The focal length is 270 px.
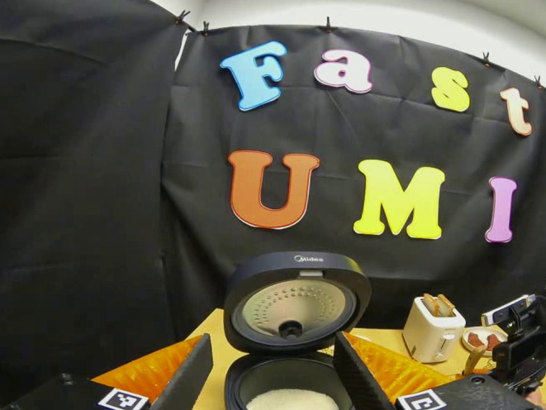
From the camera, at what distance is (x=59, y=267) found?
1.811 ft

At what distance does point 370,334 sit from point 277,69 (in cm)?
110.7

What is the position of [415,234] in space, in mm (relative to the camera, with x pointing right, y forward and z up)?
(512, 842, -112)

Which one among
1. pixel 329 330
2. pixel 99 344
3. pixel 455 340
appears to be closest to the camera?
pixel 329 330

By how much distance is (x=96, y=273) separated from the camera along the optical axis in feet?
2.18

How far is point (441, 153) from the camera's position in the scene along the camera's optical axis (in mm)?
823

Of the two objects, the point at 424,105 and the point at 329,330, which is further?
the point at 424,105

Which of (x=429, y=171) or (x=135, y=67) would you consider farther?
(x=429, y=171)

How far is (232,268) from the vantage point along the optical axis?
90.6 cm

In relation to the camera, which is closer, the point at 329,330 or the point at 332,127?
the point at 329,330

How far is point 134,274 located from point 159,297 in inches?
6.67

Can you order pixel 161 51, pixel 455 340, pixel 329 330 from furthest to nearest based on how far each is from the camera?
pixel 161 51 > pixel 455 340 > pixel 329 330

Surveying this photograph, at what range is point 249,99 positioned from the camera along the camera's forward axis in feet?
2.98

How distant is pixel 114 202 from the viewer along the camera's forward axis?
0.73m

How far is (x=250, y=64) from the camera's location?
89.2 cm

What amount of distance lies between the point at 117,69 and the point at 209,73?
1.242ft

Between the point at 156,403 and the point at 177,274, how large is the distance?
960 millimetres

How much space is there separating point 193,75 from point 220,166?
0.45m

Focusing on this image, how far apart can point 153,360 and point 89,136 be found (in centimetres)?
77.9

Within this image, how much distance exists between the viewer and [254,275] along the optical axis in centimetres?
30.7

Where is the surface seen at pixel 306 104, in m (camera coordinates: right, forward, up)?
(0.115, 0.888, 0.414)

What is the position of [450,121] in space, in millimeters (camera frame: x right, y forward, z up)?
(674, 802, 385)

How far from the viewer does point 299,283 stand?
1.100ft
